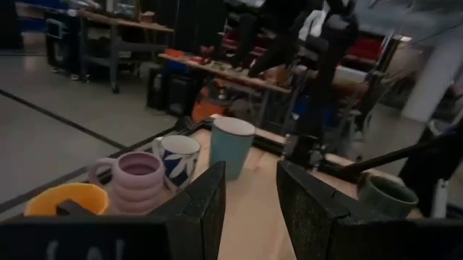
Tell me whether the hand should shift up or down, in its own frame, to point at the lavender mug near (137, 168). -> down
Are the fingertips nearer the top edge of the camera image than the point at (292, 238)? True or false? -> true
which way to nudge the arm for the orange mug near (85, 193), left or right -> left
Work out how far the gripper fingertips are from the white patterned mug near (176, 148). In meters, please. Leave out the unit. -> 0.386
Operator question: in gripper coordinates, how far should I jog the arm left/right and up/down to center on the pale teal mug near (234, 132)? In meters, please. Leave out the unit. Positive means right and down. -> [-0.009, 0.106]
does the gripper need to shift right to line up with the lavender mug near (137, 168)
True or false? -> false
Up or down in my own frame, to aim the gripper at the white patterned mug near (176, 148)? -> down
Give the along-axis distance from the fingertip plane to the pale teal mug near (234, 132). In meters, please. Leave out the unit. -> 0.346
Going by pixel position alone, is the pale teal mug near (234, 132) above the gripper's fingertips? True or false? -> true
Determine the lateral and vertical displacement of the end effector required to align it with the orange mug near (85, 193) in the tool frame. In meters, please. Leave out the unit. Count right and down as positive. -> [-0.221, 0.140]
